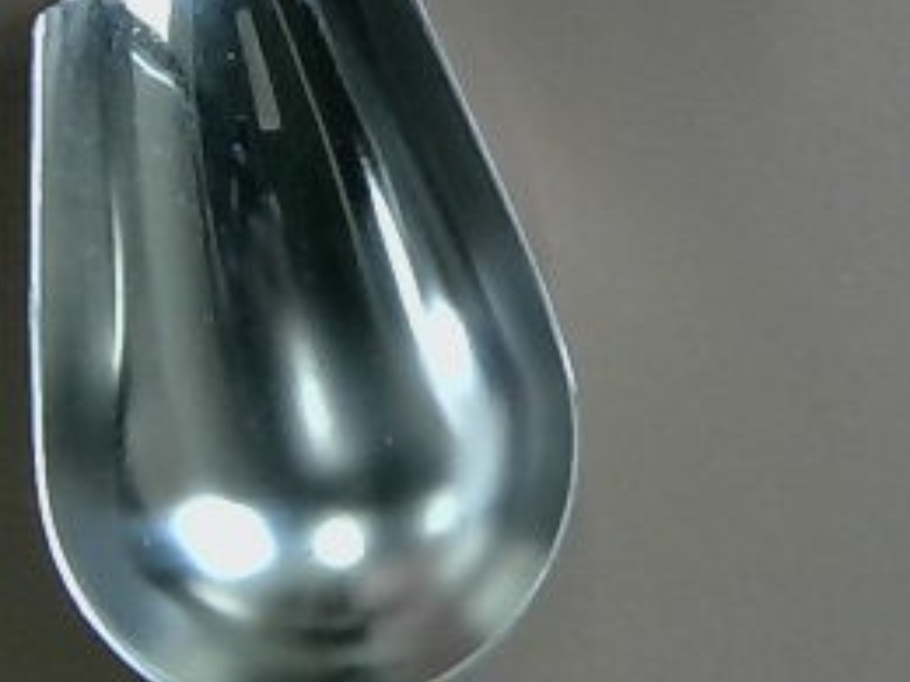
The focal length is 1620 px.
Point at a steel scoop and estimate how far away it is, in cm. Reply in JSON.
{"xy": [299, 365], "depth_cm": 30.8}
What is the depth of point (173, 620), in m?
0.297
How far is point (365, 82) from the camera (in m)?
0.309
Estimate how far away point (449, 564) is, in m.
0.307
